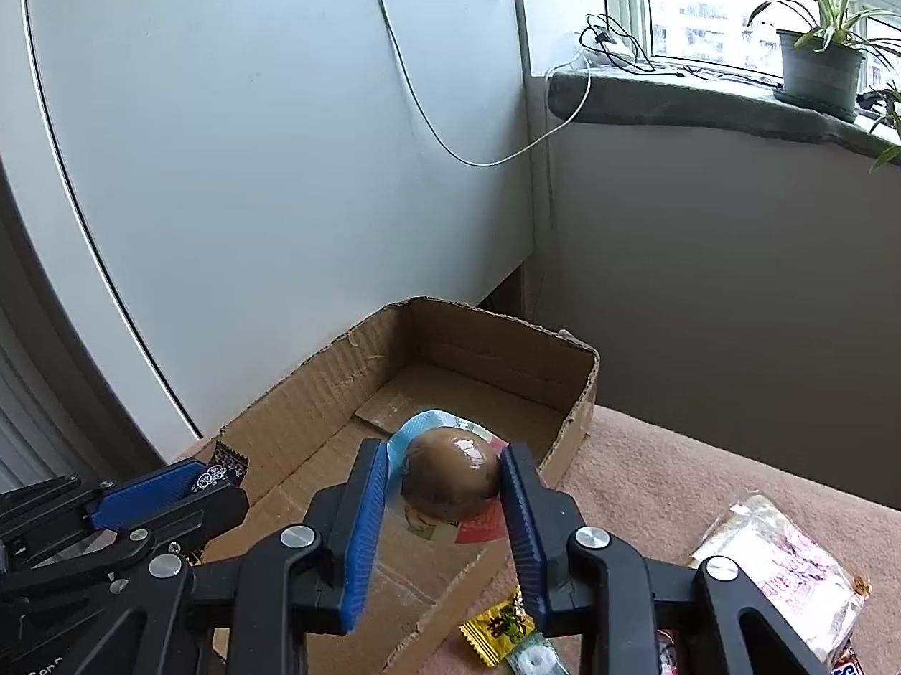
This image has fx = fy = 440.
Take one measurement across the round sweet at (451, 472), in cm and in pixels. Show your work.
Real span ≈ 2.5 cm
Edges: (438, 519), (463, 430)
Span in the image = √((463 − 438)² + (519 − 430)²) = 92 px
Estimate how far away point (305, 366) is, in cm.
29.5
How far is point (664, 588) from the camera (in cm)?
6.2
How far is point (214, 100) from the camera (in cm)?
26.8
